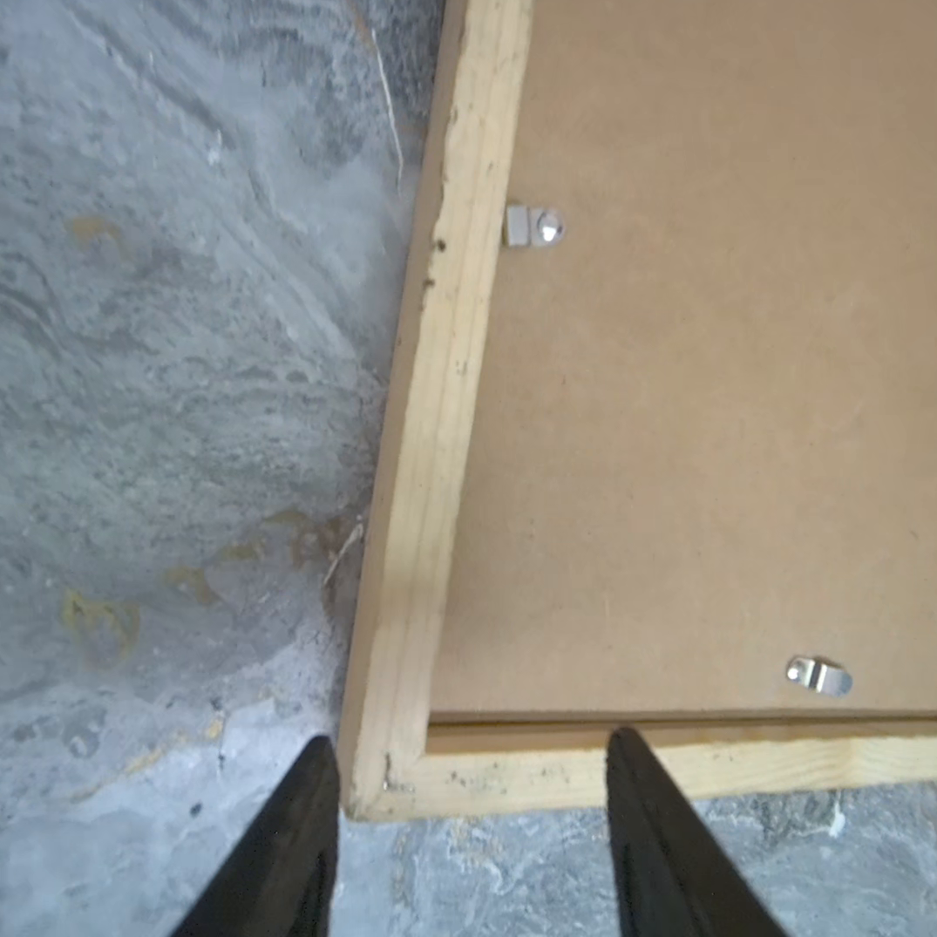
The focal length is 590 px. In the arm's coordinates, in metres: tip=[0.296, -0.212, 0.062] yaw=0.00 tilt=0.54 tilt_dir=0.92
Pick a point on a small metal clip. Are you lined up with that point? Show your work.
Small metal clip: pixel (811, 673)
Where the gripper would land: (410, 671)
Offset right in the picture ≈ 0.128 m
Offset up in the picture ≈ -0.024 m
Picture right, in the arm's axes = (cos(yaw), sin(yaw)) = (cos(0.00), sin(0.00)) = (1.000, 0.000)
Picture up, in the arm's axes = (-sin(yaw), cos(yaw)) = (0.000, 1.000)
Move = offset right × picture right + offset up × picture up = 0.128 × (1.000, 0.000) + (-0.024) × (0.000, 1.000) = (0.128, -0.024) m
Goal = tip + move = (0.296, -0.212) + (0.128, -0.024) = (0.424, -0.236) m
Distance to move = √(0.128² + (-0.024)²) = 0.130 m
Lined up (within 0.02 m)? 0.130 ≥ 0.02, so no
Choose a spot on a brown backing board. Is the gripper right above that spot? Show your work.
Brown backing board: pixel (880, 125)
Where the gripper would land: (410, 671)
Offset right in the picture ≈ 0.145 m
Offset up in the picture ≈ 0.130 m
Picture right, in the arm's axes = (cos(yaw), sin(yaw)) = (cos(0.00), sin(0.00)) = (1.000, 0.000)
Picture up, in the arm's axes = (-sin(yaw), cos(yaw)) = (0.000, 1.000)
Move = offset right × picture right + offset up × picture up = 0.145 × (1.000, 0.000) + 0.130 × (0.000, 1.000) = (0.145, 0.130) m
Goal = tip + move = (0.296, -0.212) + (0.145, 0.130) = (0.441, -0.082) m
Distance to move = √(0.145² + 0.130²) = 0.195 m
Lined up (within 0.02 m)? 0.195 ≥ 0.02, so no
